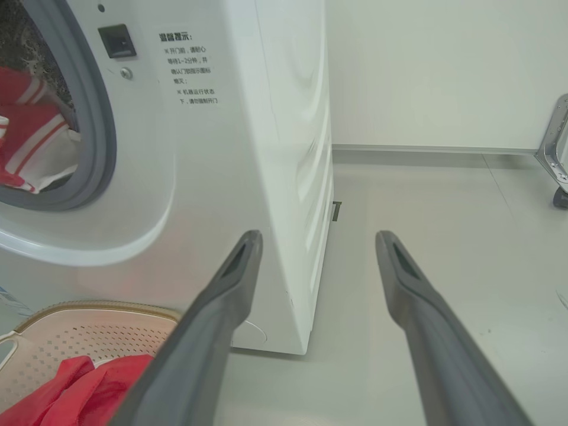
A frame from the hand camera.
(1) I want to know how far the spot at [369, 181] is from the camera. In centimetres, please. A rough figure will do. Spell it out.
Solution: eighty-eight centimetres
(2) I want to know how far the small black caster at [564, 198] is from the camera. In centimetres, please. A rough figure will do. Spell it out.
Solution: sixty-five centimetres
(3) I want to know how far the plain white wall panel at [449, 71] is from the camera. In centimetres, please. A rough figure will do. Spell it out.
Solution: seventy centimetres
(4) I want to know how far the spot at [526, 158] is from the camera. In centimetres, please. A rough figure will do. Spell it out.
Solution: eighty-six centimetres
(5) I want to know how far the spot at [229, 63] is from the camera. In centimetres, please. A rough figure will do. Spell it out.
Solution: twenty-one centimetres
